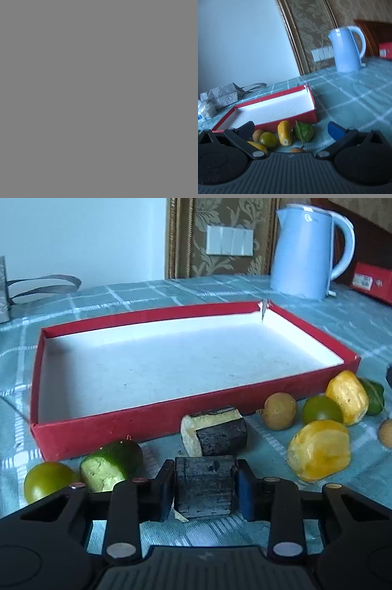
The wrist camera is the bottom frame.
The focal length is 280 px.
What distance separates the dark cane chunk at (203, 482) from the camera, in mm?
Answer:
130 millimeters.
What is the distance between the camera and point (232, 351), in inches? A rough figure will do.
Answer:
Roughly 13 inches.
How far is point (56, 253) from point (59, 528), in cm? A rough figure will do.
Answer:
That's roughly 74 centimeters.
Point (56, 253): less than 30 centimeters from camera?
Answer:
No.
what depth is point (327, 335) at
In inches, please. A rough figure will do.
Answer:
The camera is 12 inches from point (327, 335).
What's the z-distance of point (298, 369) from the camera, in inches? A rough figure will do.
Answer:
The depth is 12 inches.
